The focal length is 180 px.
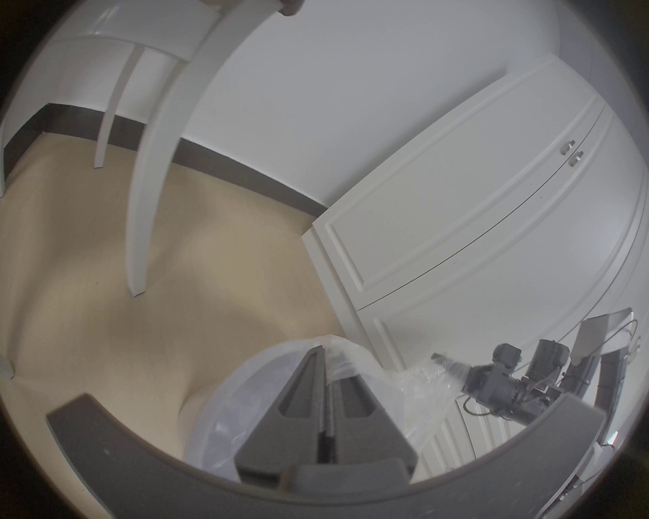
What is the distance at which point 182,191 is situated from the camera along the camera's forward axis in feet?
1.327

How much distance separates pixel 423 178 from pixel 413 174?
0.037 metres

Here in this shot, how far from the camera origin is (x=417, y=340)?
1.509ft

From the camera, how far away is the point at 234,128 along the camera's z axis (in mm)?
434

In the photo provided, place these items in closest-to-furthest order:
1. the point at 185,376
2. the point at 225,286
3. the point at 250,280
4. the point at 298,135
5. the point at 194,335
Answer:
the point at 185,376
the point at 194,335
the point at 225,286
the point at 250,280
the point at 298,135

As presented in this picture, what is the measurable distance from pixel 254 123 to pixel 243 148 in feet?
0.326

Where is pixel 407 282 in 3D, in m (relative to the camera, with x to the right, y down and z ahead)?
(0.255, 0.071, 0.497)

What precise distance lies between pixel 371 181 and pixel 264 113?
431mm

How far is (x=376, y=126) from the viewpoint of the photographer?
24.50 inches

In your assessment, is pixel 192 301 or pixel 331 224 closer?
pixel 192 301

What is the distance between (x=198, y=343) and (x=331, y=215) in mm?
593

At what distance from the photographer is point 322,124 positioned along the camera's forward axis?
54.6cm

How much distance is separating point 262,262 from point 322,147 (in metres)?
0.512

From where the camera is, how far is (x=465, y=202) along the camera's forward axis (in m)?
0.408

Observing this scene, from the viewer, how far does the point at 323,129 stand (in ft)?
1.861

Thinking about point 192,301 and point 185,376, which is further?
point 192,301

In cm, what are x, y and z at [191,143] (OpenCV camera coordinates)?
(-41.7, -36.4, 40.1)

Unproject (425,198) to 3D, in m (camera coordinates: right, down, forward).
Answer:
(0.317, -0.191, 0.480)

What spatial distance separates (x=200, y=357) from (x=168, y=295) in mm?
132

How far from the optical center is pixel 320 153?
663mm

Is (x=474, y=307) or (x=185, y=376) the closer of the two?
(x=185, y=376)

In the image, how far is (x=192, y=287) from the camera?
0.311 m

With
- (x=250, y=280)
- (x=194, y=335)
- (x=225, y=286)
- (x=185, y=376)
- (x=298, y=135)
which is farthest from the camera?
(x=298, y=135)
